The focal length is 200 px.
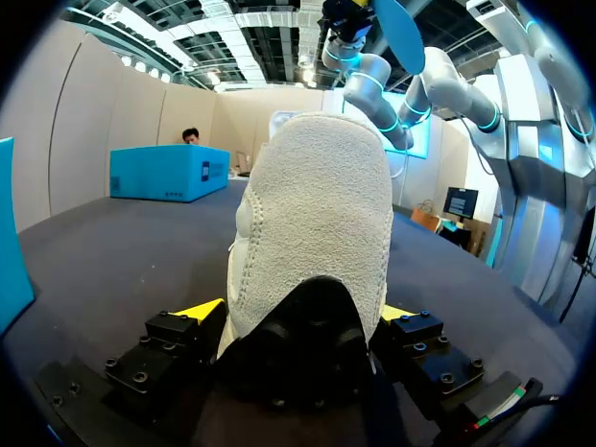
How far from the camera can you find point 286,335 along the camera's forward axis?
0.06 m

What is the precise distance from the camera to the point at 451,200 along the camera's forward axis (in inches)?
82.98

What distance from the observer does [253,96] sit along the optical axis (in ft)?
7.27

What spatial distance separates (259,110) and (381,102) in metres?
2.21

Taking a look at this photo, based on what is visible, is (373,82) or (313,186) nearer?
(313,186)

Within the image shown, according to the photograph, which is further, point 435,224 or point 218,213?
point 435,224

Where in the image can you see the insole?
[398, 30]

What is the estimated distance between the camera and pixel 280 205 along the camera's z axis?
0.08 m

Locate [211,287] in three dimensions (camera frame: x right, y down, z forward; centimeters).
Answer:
(-7.4, 5.5, 15.8)

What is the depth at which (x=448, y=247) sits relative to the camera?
0.36 metres

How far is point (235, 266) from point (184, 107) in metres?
2.80

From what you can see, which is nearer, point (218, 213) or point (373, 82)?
point (218, 213)

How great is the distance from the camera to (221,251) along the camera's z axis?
0.746 feet

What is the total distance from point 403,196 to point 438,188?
653mm

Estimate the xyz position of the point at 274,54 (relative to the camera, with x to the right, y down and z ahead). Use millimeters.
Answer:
(-562, -4266, 3767)

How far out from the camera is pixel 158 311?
0.372 ft

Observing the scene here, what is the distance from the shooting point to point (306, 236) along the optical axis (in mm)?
75

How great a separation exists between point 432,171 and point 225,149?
265.5 centimetres
